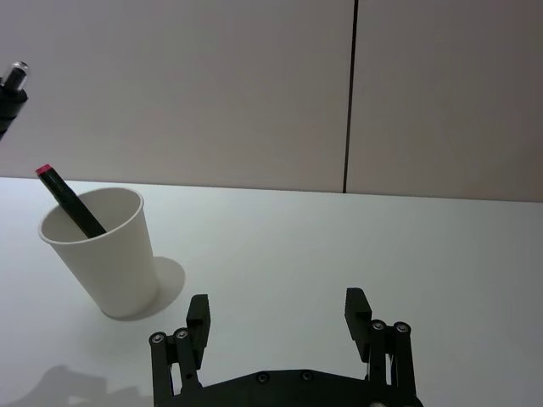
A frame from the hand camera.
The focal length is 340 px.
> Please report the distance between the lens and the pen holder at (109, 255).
The camera is 11.2 inches from the pen holder at (109, 255).
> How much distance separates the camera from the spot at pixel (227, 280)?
14.8 inches or so.
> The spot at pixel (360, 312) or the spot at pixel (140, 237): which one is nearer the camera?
Going with the spot at pixel (360, 312).
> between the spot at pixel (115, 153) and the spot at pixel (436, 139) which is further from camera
I think the spot at pixel (115, 153).
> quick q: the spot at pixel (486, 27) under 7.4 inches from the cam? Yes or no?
No
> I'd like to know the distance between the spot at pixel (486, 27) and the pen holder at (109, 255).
Roughly 17.1 inches in a straight line.
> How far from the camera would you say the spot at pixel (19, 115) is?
It's 20.5 inches away.
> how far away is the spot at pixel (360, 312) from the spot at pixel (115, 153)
My estimate is 19.5 inches.
